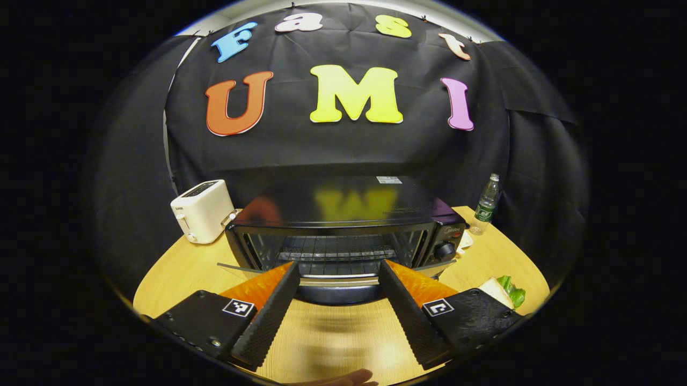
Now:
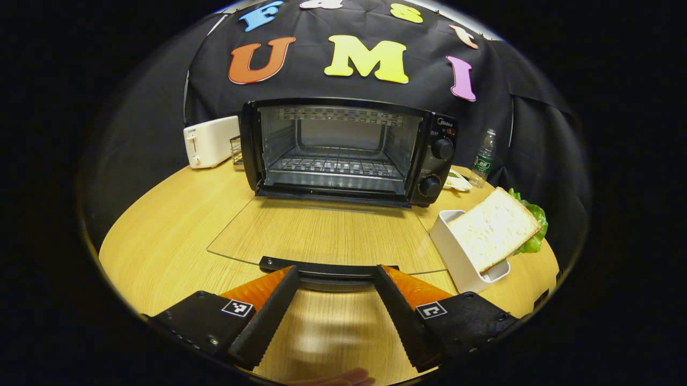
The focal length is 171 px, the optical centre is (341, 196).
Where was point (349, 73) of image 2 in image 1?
[338, 118]
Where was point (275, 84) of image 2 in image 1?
[258, 135]
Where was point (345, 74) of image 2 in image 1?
[334, 120]
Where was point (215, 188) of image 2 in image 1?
[221, 274]
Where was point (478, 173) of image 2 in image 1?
[479, 220]
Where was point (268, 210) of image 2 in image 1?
hidden
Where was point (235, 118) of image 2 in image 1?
[222, 184]
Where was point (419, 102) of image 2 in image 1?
[416, 143]
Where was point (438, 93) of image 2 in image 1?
[435, 128]
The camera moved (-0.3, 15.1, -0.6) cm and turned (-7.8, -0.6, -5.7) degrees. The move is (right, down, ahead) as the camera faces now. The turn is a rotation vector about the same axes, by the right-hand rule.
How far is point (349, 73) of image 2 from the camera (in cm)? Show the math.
In image 1: (338, 118)
Lens distortion: too large to triangulate
Depth by eye ≈ 46.1 cm
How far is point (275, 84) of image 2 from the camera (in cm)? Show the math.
In image 1: (258, 135)
Lens distortion: too large to triangulate
Depth by eye ≈ 46.8 cm
